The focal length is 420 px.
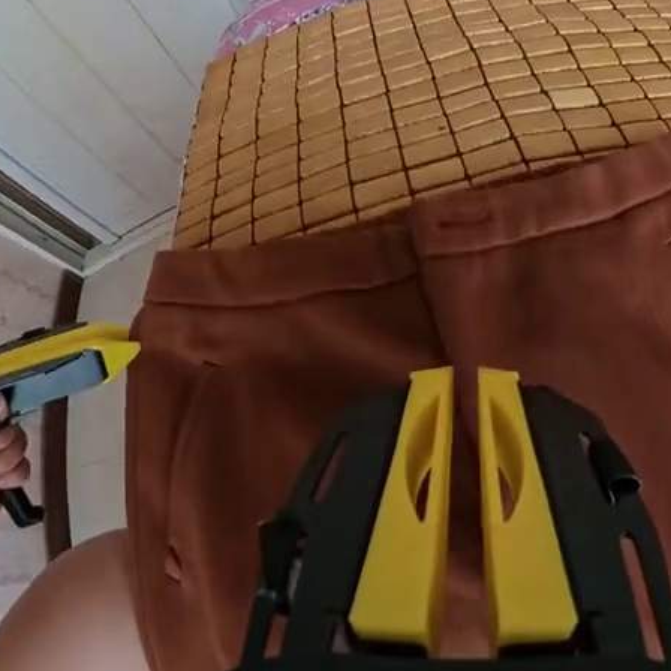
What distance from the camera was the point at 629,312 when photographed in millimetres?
151

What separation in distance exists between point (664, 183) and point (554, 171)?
0.060 m

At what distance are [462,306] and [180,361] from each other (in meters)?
0.158

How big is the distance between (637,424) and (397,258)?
13.7cm

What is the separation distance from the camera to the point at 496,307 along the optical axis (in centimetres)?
18.0

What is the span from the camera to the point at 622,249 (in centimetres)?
16.3

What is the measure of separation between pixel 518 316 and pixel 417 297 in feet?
0.164

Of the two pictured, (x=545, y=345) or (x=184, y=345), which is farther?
(x=184, y=345)

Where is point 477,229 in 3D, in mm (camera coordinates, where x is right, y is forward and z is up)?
(66, 194, 53)

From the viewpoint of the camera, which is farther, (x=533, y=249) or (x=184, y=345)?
(x=184, y=345)

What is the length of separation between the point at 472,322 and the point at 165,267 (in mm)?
195

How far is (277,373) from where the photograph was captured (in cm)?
21.2

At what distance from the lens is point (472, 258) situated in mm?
191

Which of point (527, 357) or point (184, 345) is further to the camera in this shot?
point (184, 345)

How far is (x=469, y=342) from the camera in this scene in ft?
0.588

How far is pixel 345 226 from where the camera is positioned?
0.762 ft

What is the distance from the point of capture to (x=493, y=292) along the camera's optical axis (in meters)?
0.183

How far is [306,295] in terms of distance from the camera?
0.731 ft

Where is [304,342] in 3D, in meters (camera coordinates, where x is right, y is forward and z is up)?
(-0.016, 0.213, -0.003)

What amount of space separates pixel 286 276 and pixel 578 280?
0.148 meters

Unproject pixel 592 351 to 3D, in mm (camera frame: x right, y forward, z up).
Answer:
(108, 155, -5)
